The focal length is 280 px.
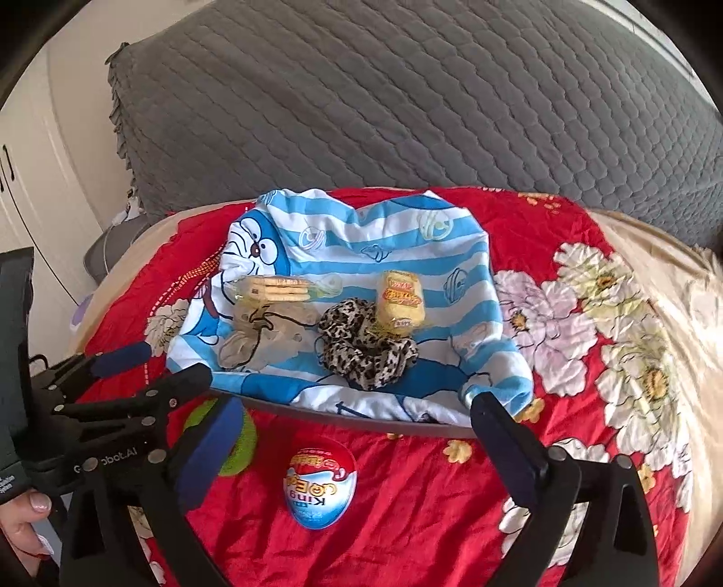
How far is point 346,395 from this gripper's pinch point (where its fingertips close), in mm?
78

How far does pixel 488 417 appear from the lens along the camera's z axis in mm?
90

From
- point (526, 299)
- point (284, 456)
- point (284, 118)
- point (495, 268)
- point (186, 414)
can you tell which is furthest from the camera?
point (284, 118)

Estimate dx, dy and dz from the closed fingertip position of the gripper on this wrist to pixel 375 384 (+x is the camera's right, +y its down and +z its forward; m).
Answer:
(0.010, 0.013, 0.071)

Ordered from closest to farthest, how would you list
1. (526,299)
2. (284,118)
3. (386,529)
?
(386,529)
(526,299)
(284,118)

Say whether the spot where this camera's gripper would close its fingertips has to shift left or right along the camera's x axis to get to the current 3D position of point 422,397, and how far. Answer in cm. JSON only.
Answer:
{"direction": "right", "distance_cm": 4.9}

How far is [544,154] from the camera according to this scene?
1.322 ft

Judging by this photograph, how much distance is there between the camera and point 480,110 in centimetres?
37.9

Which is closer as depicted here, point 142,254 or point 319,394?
point 319,394

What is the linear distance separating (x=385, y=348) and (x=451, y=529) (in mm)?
153

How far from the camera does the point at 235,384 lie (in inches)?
8.23

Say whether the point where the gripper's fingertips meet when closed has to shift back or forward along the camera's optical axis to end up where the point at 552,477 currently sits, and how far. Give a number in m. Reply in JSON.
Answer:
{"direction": "back", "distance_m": 0.075}

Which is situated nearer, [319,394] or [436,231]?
[319,394]

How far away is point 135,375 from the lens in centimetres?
26.0

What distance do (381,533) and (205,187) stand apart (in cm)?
72.2

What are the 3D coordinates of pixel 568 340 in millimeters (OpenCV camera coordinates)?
(206, 24, 218)

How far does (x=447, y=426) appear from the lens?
0.557ft

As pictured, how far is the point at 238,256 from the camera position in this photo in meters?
0.295

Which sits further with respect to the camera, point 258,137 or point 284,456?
point 258,137

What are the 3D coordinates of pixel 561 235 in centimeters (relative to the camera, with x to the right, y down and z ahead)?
(28.3, -11.3, 30.6)

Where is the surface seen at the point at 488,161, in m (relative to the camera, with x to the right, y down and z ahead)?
(0.254, -0.306, 0.447)

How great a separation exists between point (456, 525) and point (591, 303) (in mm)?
265

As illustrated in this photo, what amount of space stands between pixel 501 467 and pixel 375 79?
0.566m

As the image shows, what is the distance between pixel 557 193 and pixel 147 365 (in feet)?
2.593

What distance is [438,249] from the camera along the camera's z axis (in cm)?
29.4

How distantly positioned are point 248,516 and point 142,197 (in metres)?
0.832

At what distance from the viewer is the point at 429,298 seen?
282 mm
